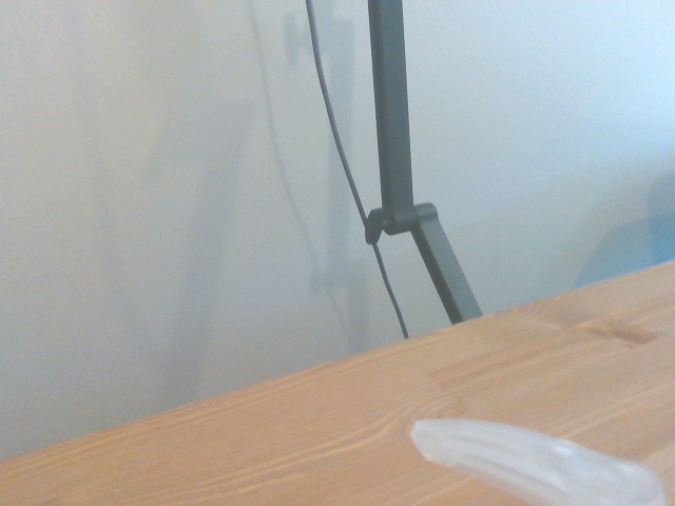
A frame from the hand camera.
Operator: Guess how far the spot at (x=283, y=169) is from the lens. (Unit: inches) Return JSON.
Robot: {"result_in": 28.9}
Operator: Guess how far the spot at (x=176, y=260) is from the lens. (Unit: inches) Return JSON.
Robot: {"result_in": 28.4}
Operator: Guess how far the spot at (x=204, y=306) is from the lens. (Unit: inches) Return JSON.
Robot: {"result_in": 29.8}
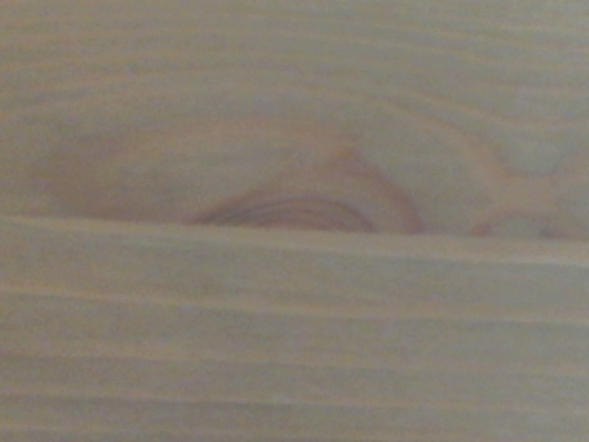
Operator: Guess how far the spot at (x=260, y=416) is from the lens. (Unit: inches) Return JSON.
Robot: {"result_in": 6.0}
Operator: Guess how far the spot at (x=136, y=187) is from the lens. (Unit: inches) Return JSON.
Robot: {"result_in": 6.2}
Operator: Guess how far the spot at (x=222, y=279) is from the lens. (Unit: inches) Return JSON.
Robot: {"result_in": 6.1}
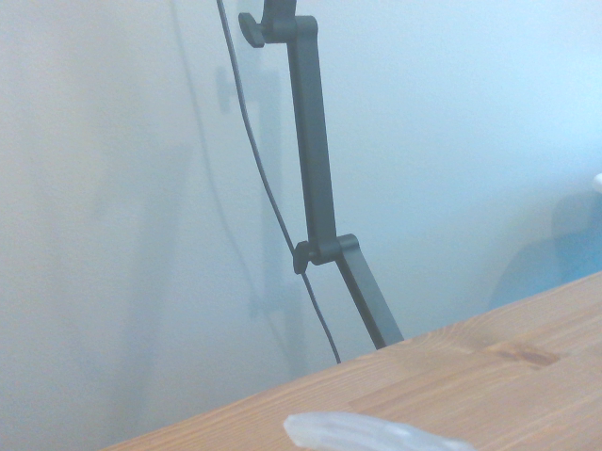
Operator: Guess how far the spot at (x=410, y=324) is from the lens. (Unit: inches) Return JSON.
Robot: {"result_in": 36.9}
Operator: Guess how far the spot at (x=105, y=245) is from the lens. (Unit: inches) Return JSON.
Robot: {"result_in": 26.0}
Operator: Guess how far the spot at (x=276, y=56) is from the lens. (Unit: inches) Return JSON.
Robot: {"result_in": 27.3}
